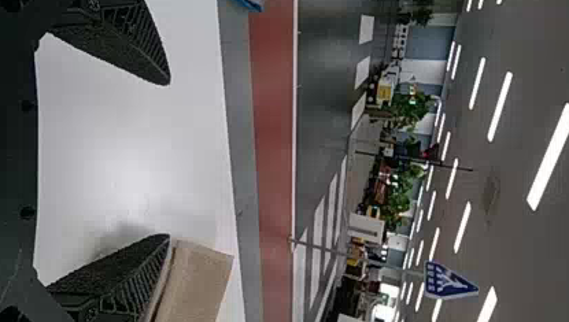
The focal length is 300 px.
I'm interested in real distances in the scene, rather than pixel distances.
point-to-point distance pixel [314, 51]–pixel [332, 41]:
84 centimeters
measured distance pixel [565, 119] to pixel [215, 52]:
411 centimeters
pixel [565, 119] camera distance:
310 centimeters
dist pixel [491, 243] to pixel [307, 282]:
305 centimeters
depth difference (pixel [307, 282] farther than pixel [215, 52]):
464 centimeters
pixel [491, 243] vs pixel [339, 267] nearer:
Pixel [491, 243]
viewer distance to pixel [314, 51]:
341 centimeters
